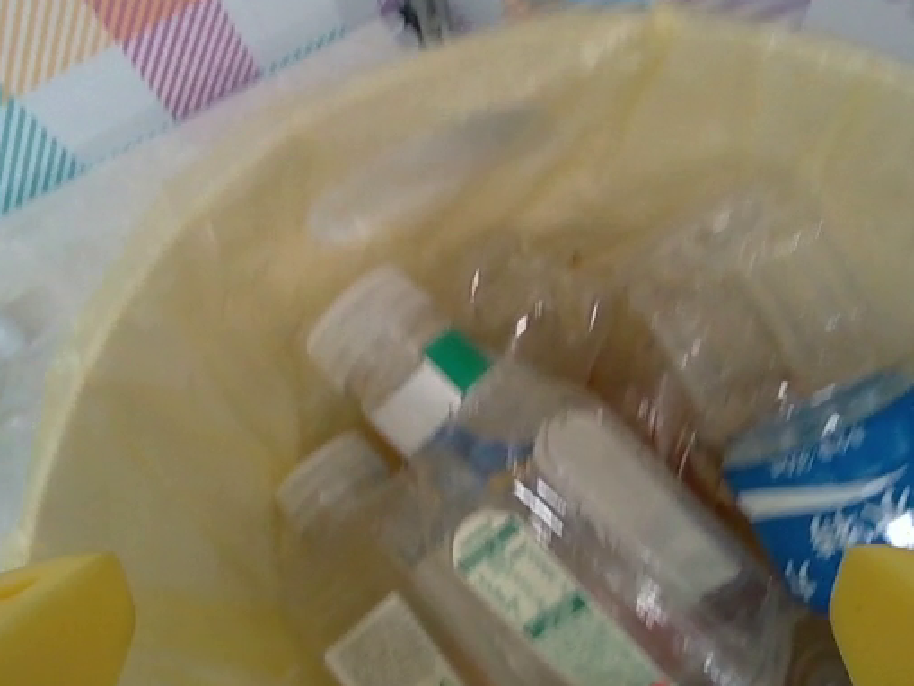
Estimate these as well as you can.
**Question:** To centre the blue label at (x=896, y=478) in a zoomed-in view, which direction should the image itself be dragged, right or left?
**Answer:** left

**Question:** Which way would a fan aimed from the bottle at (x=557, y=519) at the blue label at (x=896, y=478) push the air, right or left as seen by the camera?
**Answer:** right

